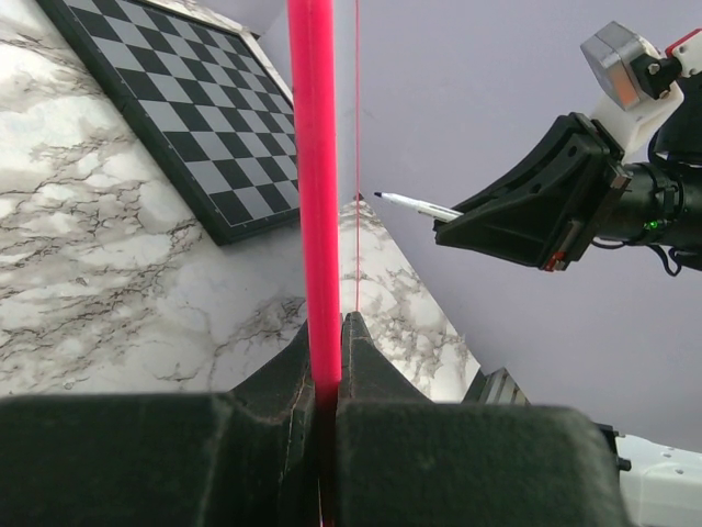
- How far does the camera sit from the point at x=138, y=194, in centimetres? Digits only.
= 34.6
- How far does the camera sit from the point at x=634, y=239, in centimetres? Digits only.
= 31.8
- How far does the camera sit from the point at x=51, y=46, in centimetres? Digits only.
= 36.6
- How far does the camera sit from the point at x=106, y=198, in centimetres? Digits only.
= 32.0
- How far does the camera sit from the point at x=51, y=68, in centimetres? Digits only.
= 35.1
- How far does the camera sit from the point at x=167, y=42, in centimetres? Digits only.
= 47.5
- Report the point-to-point distance between the point at x=634, y=239 and the point at x=51, y=46. [centimetres] Digits only.
= 50.3
- Give me the depth of the point at x=41, y=250. [centimetres] Digits only.
= 26.1
